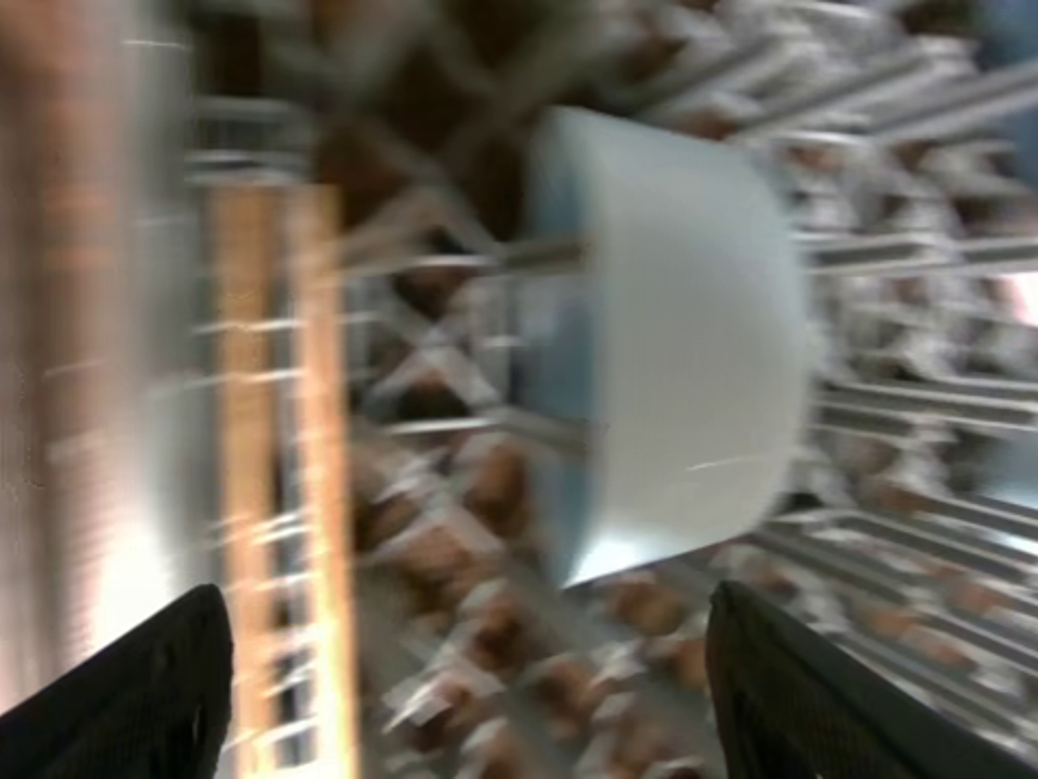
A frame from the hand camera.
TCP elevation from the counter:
151 mm
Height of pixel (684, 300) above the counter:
118 mm
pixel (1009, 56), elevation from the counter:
55 mm
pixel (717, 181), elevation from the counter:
109 mm
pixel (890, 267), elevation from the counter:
0 mm
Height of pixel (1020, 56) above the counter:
57 mm
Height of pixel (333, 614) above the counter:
15 mm
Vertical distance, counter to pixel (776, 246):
114 mm
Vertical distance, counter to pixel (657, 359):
119 mm
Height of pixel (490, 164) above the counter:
0 mm
